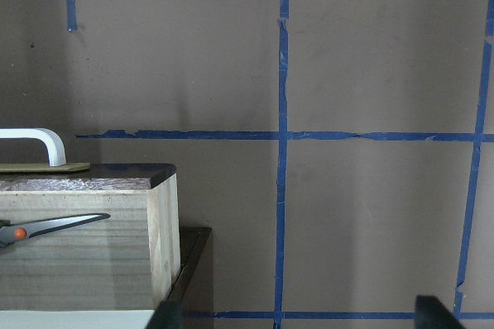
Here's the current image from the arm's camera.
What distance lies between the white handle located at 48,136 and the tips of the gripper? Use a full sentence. From the end effector fingertips to the white handle located at 48,136 it is 29.5cm.
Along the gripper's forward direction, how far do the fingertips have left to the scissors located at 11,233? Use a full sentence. Only counting the approach direction, the scissors located at 11,233 is forward of the fingertip plane by 18.1cm.
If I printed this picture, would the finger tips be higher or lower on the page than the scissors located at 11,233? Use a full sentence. The finger tips are lower in the picture.
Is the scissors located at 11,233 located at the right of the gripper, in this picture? Nope
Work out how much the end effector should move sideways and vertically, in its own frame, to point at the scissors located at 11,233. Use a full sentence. Aligning the claw with the scissors located at 11,233 in the gripper frame takes 24.0cm to the left and 2.1cm down.
